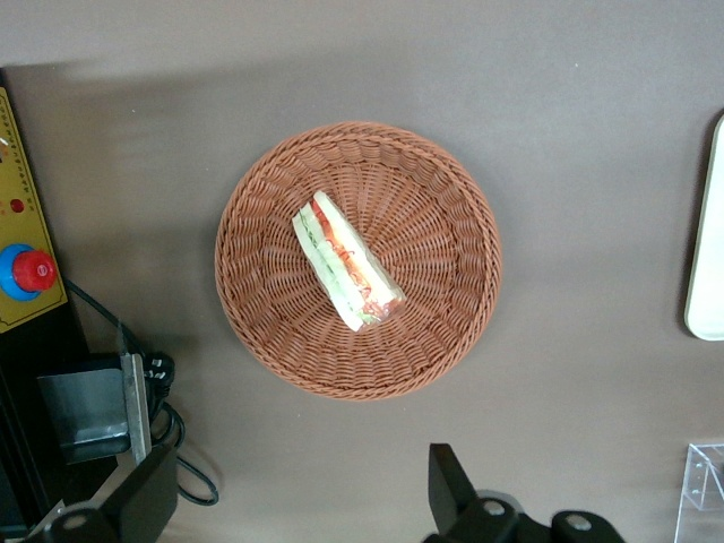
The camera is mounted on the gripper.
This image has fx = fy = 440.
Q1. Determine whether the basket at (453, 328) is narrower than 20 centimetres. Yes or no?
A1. No.

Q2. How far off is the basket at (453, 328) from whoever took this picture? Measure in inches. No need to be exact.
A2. Looks like 19 inches.

